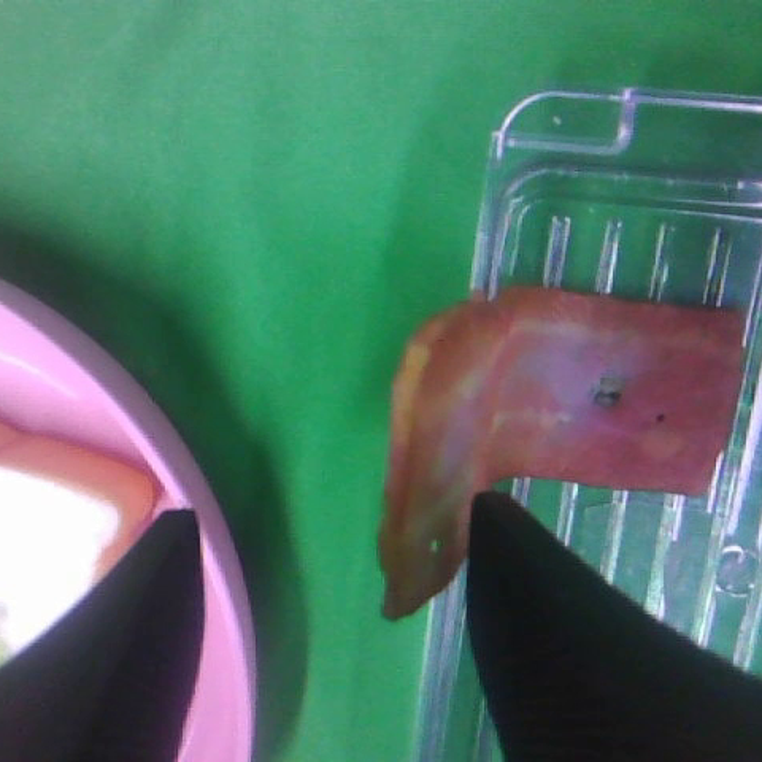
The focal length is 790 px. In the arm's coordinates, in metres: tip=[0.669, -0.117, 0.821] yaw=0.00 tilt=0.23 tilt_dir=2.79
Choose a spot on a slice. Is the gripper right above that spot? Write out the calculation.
Slice: pixel (534, 381)
Spot straight below the gripper: (379, 395)
Offset right in the image ≈ 0.035 m
Offset up in the image ≈ 0.008 m
Image right, in the arm's axes = (cos(yaw), sin(yaw)) = (cos(0.00), sin(0.00)) = (1.000, 0.000)
Image up, in the arm's axes = (-sin(yaw), cos(yaw)) = (0.000, 1.000)
Move = offset right × image right + offset up × image up = 0.035 × (1.000, 0.000) + 0.008 × (0.000, 1.000) = (0.035, 0.008) m
Target = tip + move = (0.669, -0.117) + (0.035, 0.008) = (0.704, -0.109) m
Distance to move = √(0.035² + 0.008²) = 0.036 m
Lined up (within 0.02 m)? 0.036 ≥ 0.02, so no
